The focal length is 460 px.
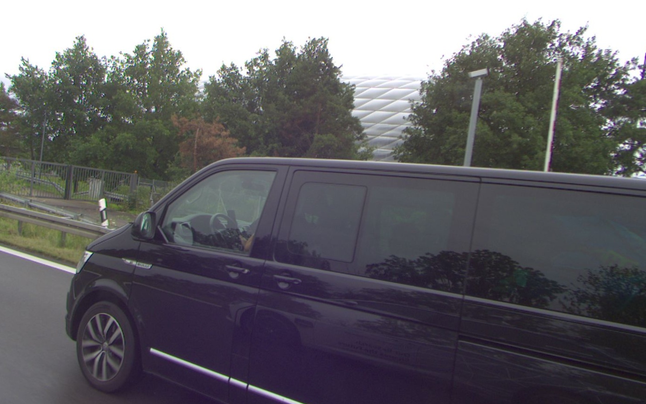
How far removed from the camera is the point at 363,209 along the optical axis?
104 inches

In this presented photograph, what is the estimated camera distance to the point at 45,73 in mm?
39266

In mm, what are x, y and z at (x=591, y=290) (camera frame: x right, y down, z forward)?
(1185, 381, 2150)

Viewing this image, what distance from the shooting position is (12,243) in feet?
33.1

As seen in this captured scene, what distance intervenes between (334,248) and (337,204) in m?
0.91

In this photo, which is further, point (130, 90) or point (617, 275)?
point (130, 90)

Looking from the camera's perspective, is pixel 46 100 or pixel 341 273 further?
pixel 46 100

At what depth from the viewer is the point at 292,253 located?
302 centimetres

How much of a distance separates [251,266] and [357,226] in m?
0.73

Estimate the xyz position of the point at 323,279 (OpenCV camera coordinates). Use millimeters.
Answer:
(-6, 434, 2656)

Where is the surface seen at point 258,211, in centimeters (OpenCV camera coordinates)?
(-43, 6, 299)

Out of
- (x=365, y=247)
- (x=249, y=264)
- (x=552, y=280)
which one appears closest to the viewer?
(x=552, y=280)

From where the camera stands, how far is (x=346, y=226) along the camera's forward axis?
2.99 metres

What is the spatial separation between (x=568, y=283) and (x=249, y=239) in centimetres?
190

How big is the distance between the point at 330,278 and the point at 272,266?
1.31 ft

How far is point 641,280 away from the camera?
207cm

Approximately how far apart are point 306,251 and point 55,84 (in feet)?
134

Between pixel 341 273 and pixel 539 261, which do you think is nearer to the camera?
pixel 539 261

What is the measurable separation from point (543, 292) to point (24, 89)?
146 feet

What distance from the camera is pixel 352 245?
2.56 metres

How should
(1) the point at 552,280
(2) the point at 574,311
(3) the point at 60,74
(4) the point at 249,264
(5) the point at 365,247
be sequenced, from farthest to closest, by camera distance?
(3) the point at 60,74
(4) the point at 249,264
(5) the point at 365,247
(1) the point at 552,280
(2) the point at 574,311

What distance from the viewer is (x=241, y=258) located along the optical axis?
2925 mm

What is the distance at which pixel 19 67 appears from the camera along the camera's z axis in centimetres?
4148
